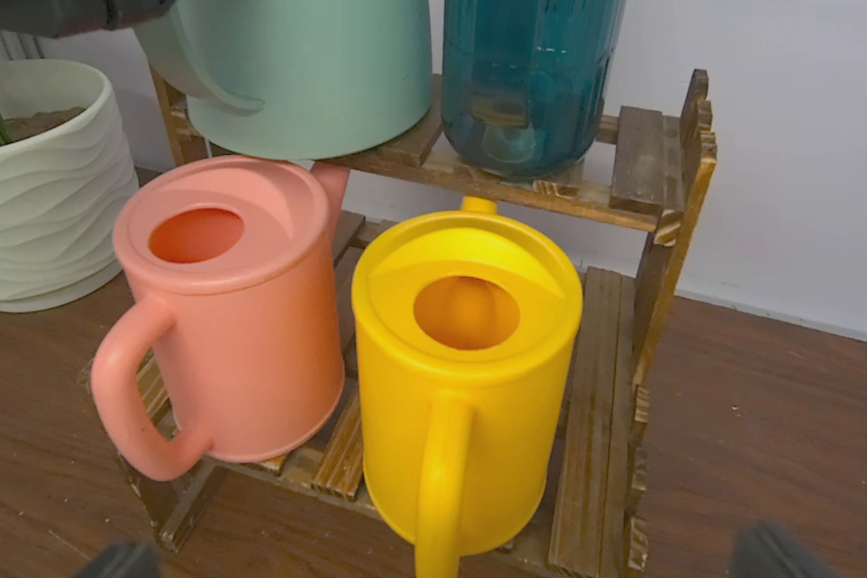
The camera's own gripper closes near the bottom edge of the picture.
How far forward, along the gripper's axis, is the yellow can from the tips of the jaws? Round it.
Answer: Approximately 0.15 m.
Would moving the gripper 0.046 m in its pointing direction leave it still before the handle at 453,416?
Answer: Yes.
I need to center on the yellow can. Shift left or right?
Answer: Right.
